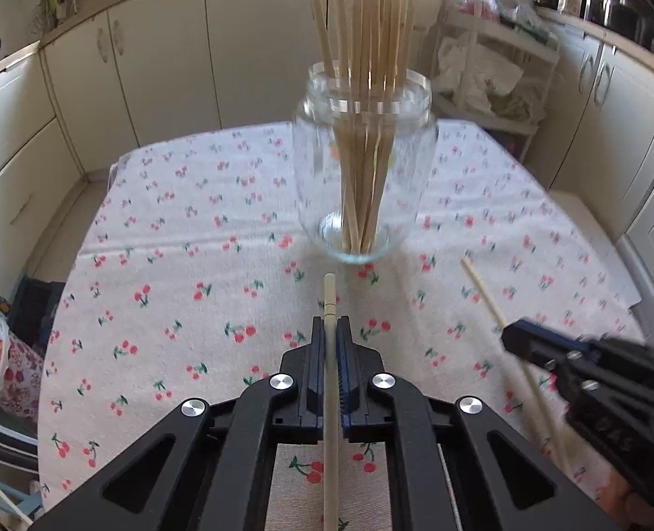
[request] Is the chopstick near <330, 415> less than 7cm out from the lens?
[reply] No.
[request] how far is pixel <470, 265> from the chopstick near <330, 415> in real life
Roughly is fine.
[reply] Around 15cm.
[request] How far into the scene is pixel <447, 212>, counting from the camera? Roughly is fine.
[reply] Around 24cm.
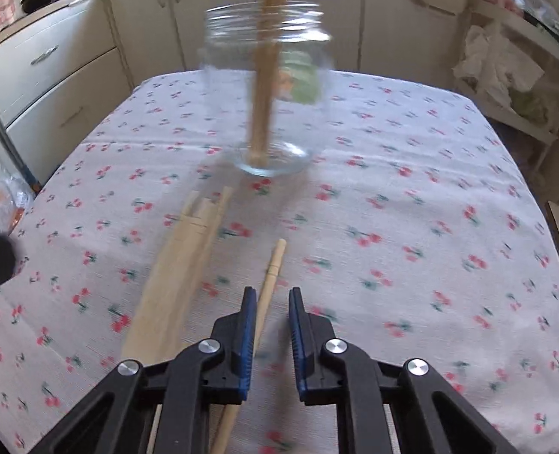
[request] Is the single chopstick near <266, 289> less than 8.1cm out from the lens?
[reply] No.
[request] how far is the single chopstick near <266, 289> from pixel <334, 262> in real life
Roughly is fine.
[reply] Around 4cm.
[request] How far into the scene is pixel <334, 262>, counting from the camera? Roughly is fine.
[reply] Around 15cm.
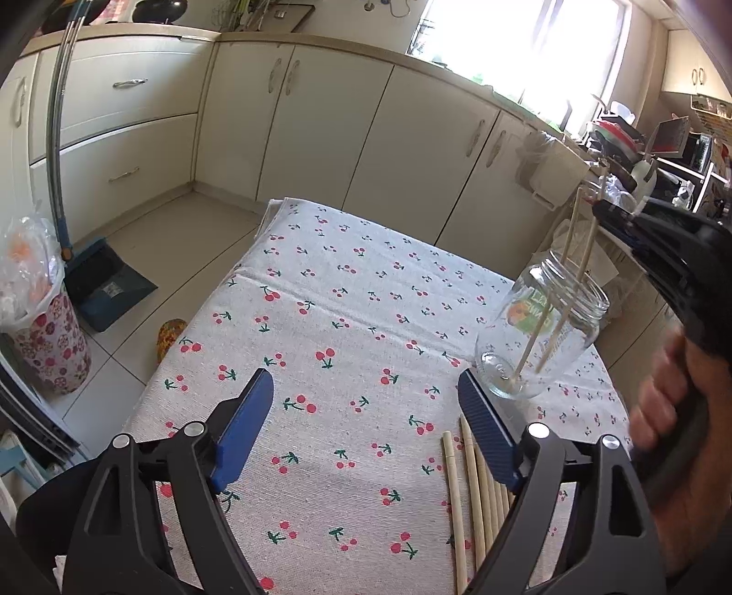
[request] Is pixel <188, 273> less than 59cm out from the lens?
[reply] No.
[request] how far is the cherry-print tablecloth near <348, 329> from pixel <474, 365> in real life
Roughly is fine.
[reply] Around 12cm.
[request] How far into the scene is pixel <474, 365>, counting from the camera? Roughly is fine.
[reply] Around 24cm.
